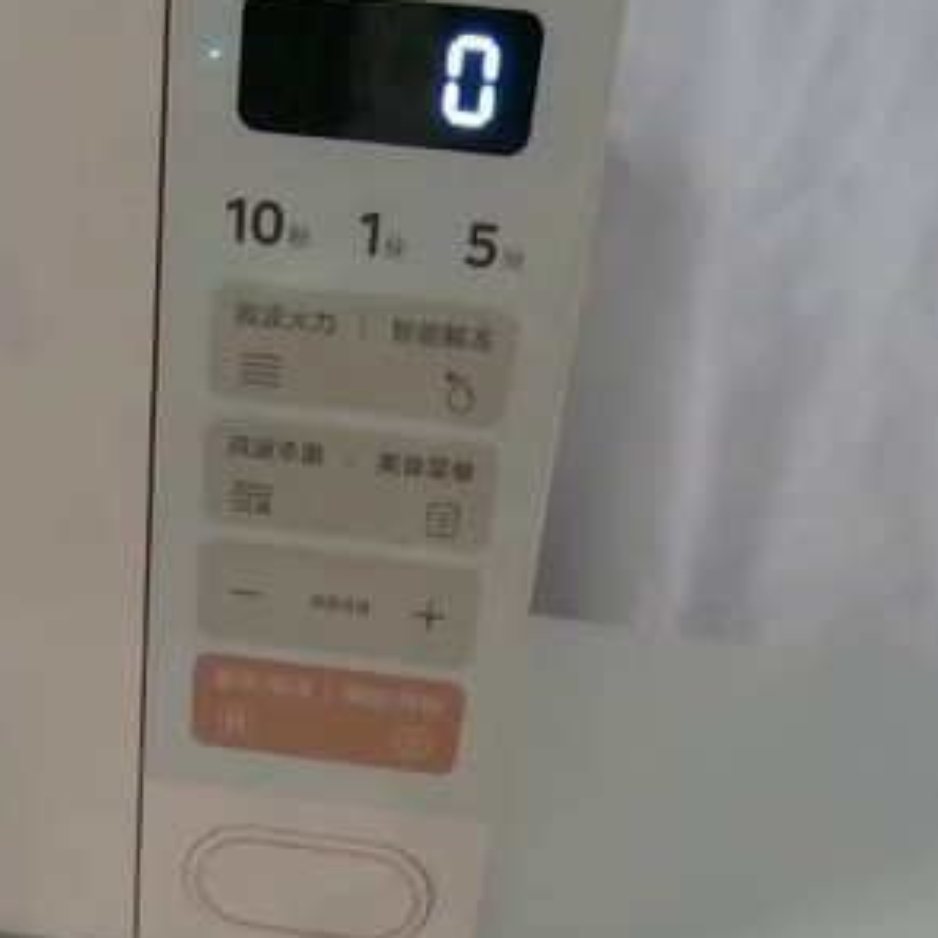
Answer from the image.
Whats the length of the button @ [255, 879]
(in centimeters) Digits only. -> 6
how far away is the button @ [255, 879] from the camera in this shot
(in centimeters) Digits only. -> 29
